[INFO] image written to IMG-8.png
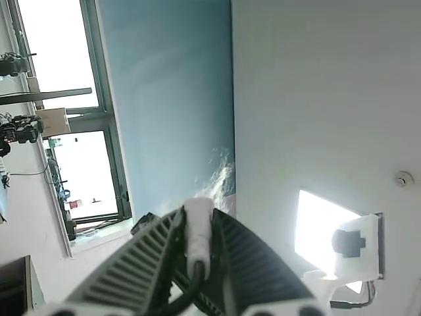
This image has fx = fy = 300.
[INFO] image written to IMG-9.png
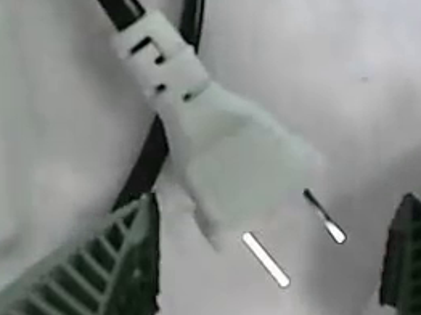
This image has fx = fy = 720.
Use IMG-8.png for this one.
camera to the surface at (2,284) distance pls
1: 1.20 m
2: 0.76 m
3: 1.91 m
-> 3
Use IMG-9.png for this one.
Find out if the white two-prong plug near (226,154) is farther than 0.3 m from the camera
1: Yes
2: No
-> 2
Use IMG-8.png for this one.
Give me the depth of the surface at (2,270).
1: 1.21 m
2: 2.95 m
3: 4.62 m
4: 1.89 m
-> 4
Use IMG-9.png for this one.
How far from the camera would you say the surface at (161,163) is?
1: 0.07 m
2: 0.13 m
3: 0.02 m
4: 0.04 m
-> 2
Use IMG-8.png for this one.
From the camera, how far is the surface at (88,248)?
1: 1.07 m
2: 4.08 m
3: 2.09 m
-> 3
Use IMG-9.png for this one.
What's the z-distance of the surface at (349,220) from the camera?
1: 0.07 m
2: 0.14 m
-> 2
